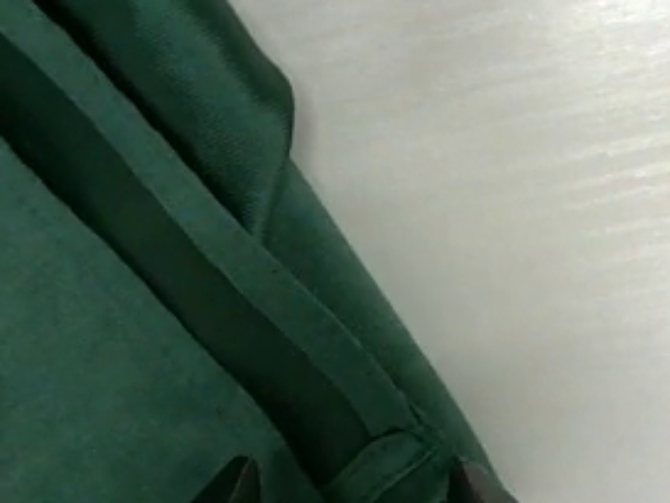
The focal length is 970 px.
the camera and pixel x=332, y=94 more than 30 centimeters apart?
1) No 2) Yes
1

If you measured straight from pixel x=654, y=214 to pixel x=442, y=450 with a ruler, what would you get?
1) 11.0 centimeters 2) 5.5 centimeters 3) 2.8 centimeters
2

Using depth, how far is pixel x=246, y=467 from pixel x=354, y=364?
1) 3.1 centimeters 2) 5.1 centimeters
1

